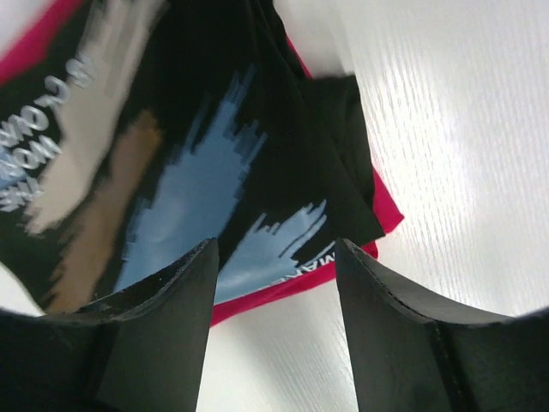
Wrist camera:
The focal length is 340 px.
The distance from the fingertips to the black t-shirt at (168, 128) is 10 centimeters.
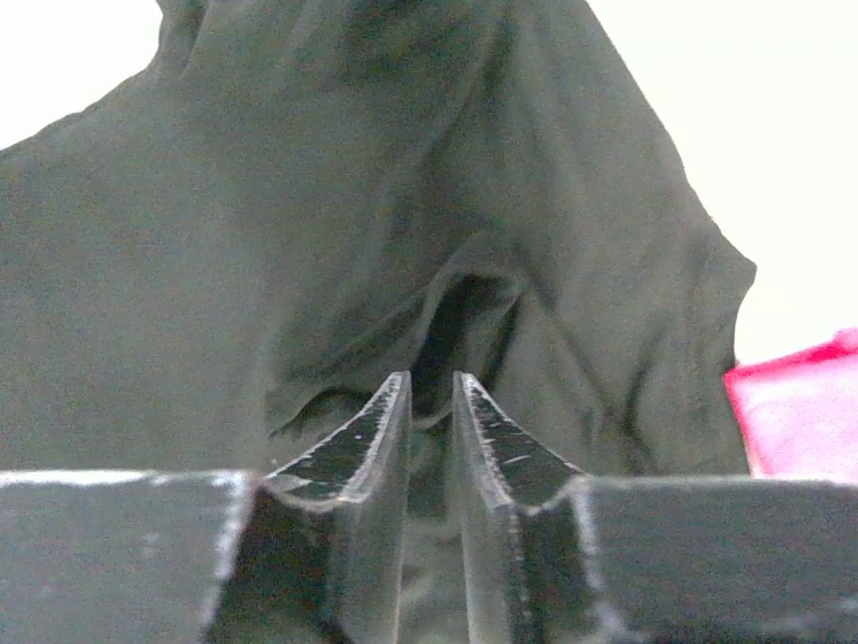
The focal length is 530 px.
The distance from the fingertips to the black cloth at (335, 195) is 14 centimeters.
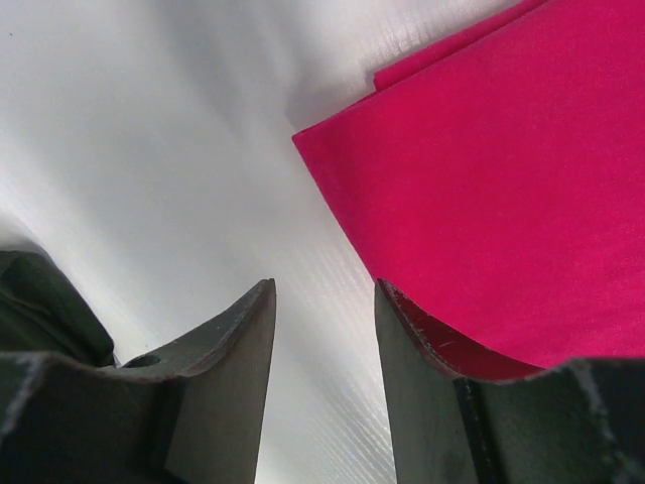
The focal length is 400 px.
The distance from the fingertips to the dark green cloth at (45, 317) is 16 centimeters.
